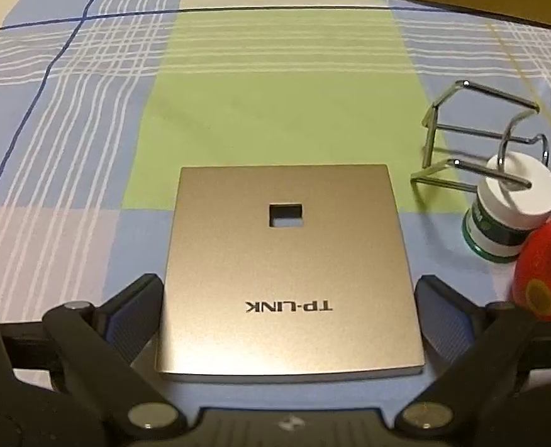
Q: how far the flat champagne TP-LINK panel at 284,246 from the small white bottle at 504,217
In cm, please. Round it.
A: Around 8cm
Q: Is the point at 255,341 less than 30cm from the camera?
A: Yes
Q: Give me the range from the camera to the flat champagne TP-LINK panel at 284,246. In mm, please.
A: Around 162mm
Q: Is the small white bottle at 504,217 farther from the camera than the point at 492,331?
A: Yes
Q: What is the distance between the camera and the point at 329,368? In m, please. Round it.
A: Around 0.14m
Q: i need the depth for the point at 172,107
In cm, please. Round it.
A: Around 23cm
